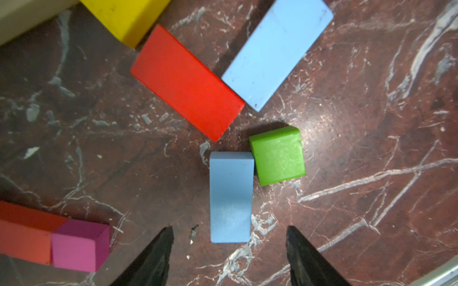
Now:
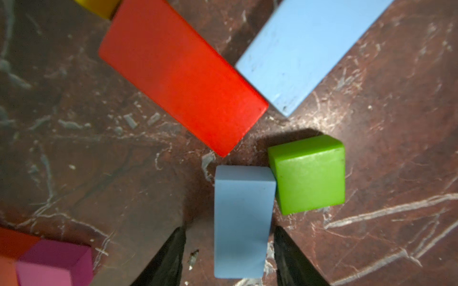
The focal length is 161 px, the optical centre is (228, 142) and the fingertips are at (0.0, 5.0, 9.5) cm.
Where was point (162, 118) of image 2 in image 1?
[170, 116]
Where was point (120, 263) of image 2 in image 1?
[132, 239]
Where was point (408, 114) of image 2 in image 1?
[349, 109]
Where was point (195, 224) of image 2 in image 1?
[194, 202]
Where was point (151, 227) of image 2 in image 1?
[159, 206]
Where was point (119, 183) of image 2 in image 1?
[136, 168]
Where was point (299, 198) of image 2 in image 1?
[271, 171]
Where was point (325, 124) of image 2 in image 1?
[289, 118]
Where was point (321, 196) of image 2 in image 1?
[287, 169]
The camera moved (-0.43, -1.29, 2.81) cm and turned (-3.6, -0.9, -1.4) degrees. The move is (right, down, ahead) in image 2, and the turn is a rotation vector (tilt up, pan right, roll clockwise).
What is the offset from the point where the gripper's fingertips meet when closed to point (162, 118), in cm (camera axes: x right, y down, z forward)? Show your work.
Same point in image 1: (170, 116)
Lens distortion: small, but non-square pixels can throw off triangulation
Depth by eye ~ 8.0 cm
Right of the camera = (x - centre x) * depth / focal length = (162 - 228) * 8.0 / 161 = -3.3 cm
Down from the camera = (y - centre y) * depth / focal length = (118 - 142) * 8.0 / 161 = -1.2 cm
From the fingertips = (right, down, depth) - fingertips = (-3.3, -1.2, 8.0) - (0.0, 5.0, 9.5) = (-3.3, -6.2, -1.5) cm
Between the fingers? no
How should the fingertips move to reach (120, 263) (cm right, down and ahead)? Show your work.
Same point in image 1: (132, 239)
Lens distortion: small
With the camera's turn undone = (132, 239) rotated by (3.6, 0.9, 1.4) degrees = (136, 223)
Parallax in y = 223 - 263 = -40 px
Pixels from centre = 223 - 142 = 81 px
Depth = (focal length * move down - pixels from centre * move ahead) / parallax = (161 * (-1.29) - 81 * 2.81) / (-40) = (-207.69 - 227.61) / (-40) = -435.3 / (-40) = 10.9 cm
Right of the camera ~ -7.4 cm
Down from the camera ~ 7.7 cm
From the fingertips = (right, down, depth) - fingertips = (-7.4, 7.7, 10.9) - (0.0, 5.0, 9.5) = (-7.4, 2.7, 1.4) cm
Between the fingers? no
